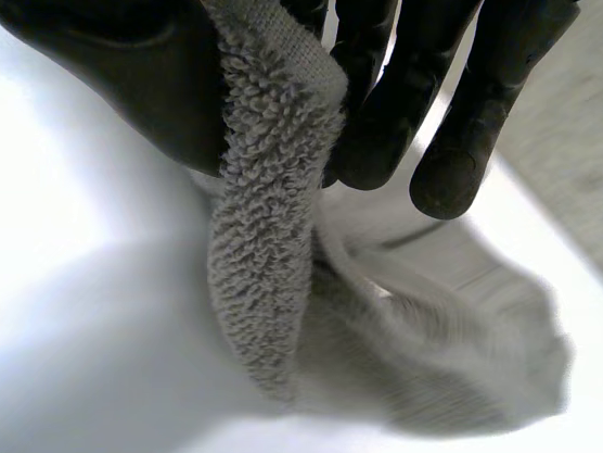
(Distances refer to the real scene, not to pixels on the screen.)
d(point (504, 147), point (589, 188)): 12.7 cm
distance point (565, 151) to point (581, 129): 3.4 cm
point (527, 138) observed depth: 61.6 cm
